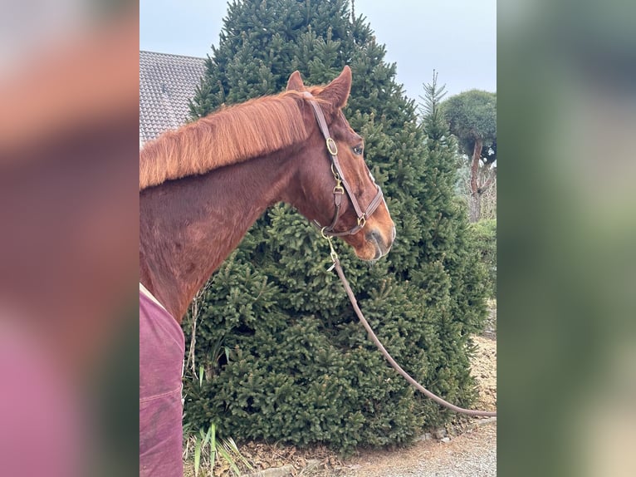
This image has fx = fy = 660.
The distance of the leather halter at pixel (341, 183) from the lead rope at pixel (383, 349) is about 2.1 feet.
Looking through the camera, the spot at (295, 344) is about 11.3 feet away.
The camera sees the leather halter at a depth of 8.1 feet.
